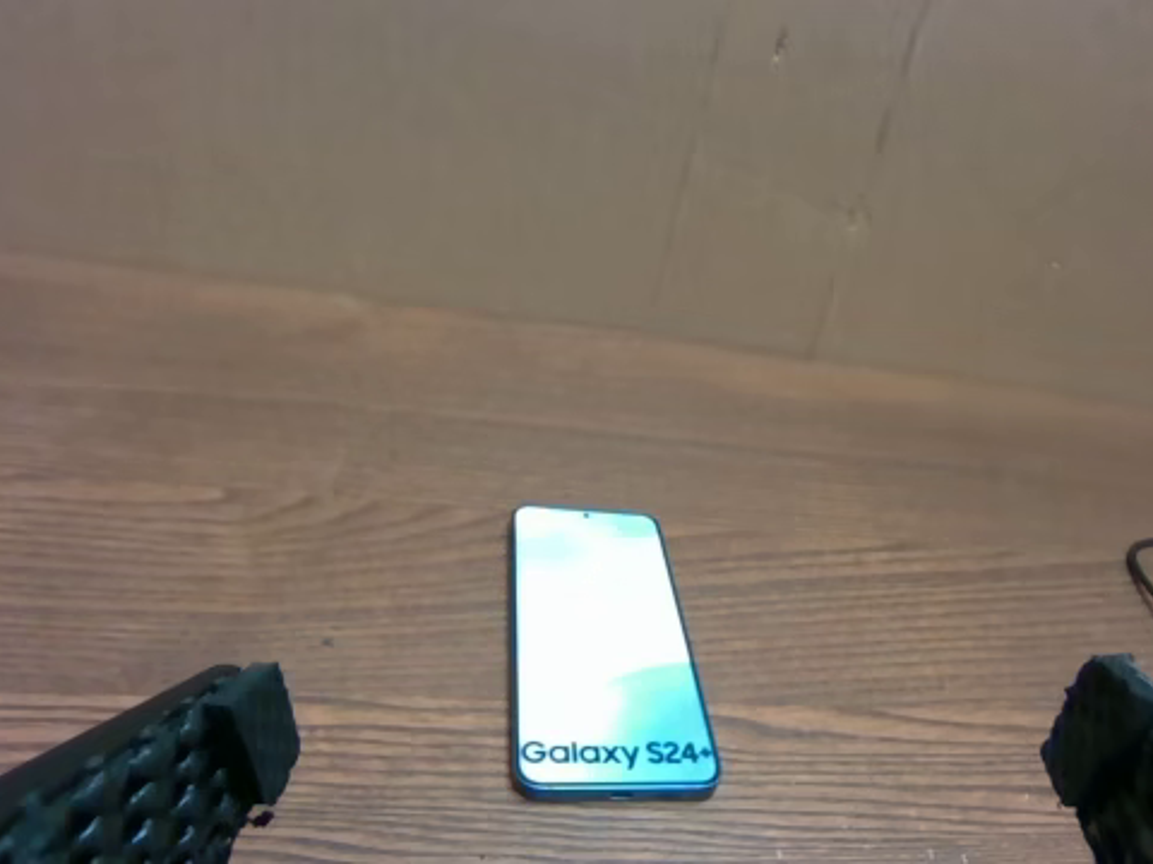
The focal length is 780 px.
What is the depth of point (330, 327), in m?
0.527
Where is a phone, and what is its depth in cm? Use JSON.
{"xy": [611, 735], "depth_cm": 28.3}
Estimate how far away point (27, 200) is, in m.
0.516
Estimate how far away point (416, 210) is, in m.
0.562
